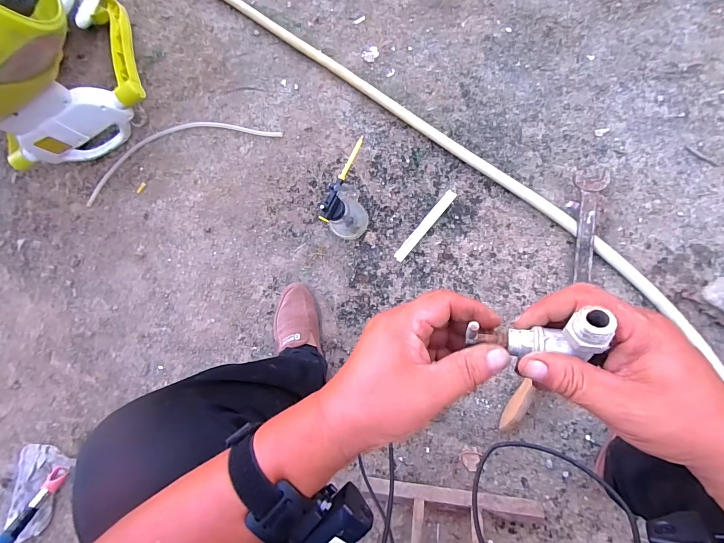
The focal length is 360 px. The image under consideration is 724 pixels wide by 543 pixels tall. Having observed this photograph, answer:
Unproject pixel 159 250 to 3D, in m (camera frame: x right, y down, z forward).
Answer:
(-0.493, -0.052, 0.889)

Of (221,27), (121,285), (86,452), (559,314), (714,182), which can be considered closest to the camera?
(559,314)

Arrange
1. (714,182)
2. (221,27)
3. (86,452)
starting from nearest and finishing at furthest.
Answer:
1. (86,452)
2. (714,182)
3. (221,27)

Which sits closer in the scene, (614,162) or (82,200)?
(614,162)

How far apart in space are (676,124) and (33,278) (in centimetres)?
151.1

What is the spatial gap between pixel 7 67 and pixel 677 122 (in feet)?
3.55

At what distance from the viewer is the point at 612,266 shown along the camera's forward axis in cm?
63.4

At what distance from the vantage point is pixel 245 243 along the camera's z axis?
83.5 cm

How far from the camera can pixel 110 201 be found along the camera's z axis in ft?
3.02

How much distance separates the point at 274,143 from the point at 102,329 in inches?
26.11

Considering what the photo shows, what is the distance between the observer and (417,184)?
74.1 cm

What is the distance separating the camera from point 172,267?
0.88 m

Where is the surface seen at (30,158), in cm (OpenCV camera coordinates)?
(-75.8, -25.9, 83.3)

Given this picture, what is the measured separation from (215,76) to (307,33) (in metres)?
0.23

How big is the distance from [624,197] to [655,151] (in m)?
0.09

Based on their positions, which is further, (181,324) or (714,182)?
(181,324)

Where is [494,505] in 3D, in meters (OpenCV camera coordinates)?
(0.235, 0.416, 0.649)

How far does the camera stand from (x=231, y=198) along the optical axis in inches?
33.06

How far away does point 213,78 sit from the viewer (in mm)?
841

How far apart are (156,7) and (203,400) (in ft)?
3.14

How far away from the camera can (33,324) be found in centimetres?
101.2

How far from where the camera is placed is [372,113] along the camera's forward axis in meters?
0.76
